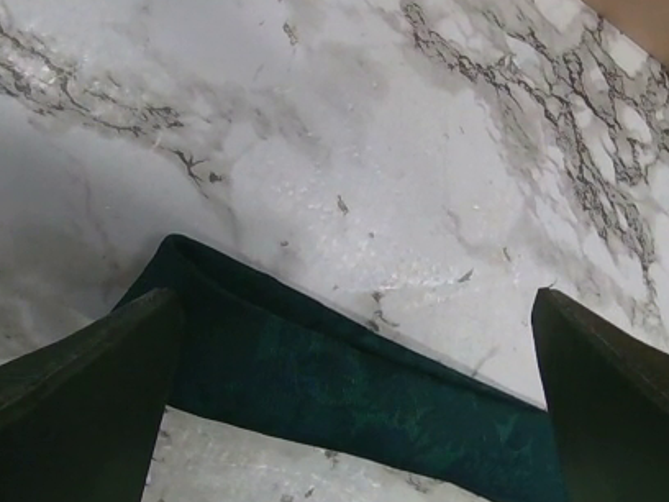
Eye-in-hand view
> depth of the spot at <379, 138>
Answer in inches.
8.1in.
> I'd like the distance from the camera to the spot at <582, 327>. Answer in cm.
11.5cm.
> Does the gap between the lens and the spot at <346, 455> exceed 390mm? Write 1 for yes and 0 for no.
0
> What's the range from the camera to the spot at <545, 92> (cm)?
23.1cm.
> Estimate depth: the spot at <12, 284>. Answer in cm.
17.0cm.
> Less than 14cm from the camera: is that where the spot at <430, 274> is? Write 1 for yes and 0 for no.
0
